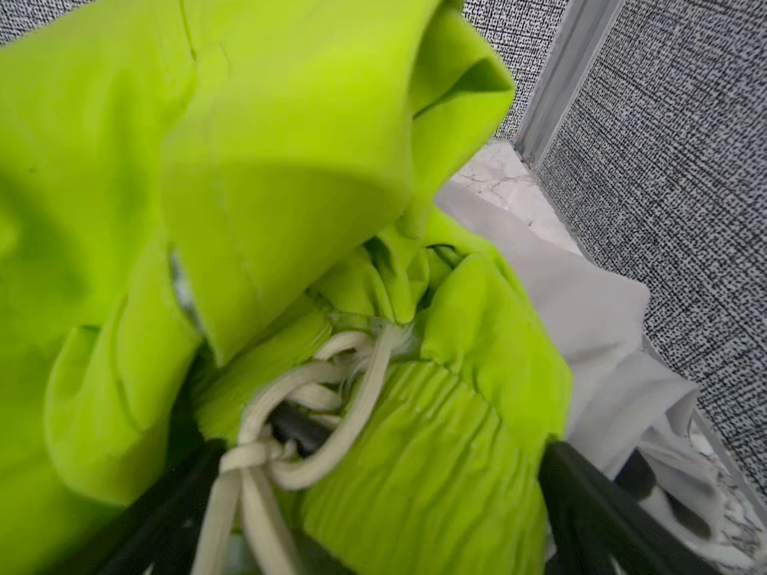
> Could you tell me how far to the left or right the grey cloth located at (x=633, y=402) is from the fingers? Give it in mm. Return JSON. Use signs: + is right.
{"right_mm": 100}
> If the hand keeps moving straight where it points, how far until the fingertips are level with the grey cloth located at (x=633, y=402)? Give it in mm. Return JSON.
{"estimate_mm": 35}
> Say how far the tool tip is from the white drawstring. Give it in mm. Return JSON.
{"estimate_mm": 39}
